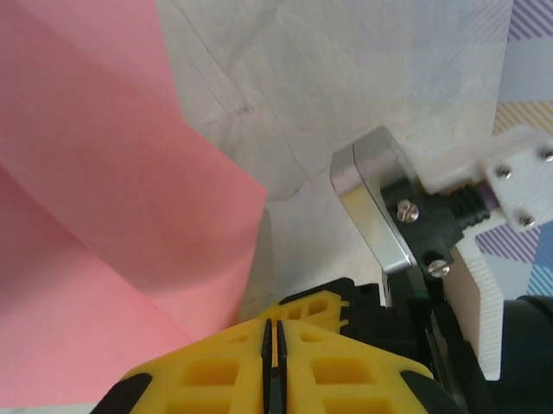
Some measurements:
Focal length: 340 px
greater camera distance (pixel x=178, y=296, the paper at x=104, y=172) - Pixel x=178, y=296
true distance pixel x=178, y=296 to the paper at x=104, y=172 - 2.2 inches
pixel x=379, y=335 observed depth - 4.6 inches
depth at pixel x=150, y=228 - 4.7 inches
depth of pixel x=286, y=334 - 3.1 inches
pixel x=307, y=219 depth (from camera) - 7.5 inches
depth reading for pixel x=219, y=104 - 5.2 inches
pixel x=95, y=287 observed depth - 4.4 inches
